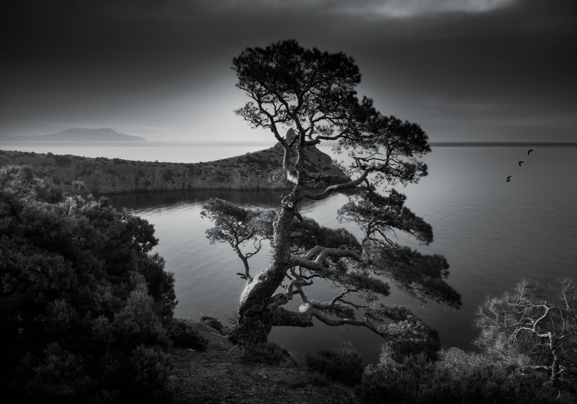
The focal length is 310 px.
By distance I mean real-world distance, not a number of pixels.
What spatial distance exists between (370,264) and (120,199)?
198ft

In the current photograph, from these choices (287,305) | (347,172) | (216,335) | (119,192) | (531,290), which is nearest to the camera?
(216,335)

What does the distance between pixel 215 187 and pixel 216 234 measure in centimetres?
5763

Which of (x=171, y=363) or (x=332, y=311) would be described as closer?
(x=171, y=363)

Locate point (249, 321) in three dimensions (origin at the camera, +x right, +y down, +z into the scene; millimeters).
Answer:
(-1784, 5485, 14055)

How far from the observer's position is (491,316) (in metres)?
27.4

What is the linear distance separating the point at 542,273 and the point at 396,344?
31.5 m

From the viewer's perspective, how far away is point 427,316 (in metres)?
27.5

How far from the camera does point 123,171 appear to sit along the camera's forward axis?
71812 millimetres

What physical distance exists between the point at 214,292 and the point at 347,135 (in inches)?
827

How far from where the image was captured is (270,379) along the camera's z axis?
33.1 feet

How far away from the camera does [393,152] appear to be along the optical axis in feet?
49.6

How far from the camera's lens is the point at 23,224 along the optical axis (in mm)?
7789

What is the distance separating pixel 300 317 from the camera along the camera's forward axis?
15.5m

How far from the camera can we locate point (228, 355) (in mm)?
12148

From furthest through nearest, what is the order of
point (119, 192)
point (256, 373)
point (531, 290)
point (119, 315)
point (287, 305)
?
point (119, 192)
point (287, 305)
point (531, 290)
point (256, 373)
point (119, 315)

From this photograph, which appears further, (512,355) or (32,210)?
(512,355)

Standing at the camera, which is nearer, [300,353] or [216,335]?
[216,335]

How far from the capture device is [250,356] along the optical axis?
38.2 ft

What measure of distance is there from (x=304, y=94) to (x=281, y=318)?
1131 centimetres

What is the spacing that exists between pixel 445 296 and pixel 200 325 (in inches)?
524

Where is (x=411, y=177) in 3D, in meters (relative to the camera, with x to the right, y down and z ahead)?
(6.15, -1.23, 15.40)

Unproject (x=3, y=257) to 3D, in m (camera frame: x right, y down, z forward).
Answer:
(-6.63, 1.30, 7.14)
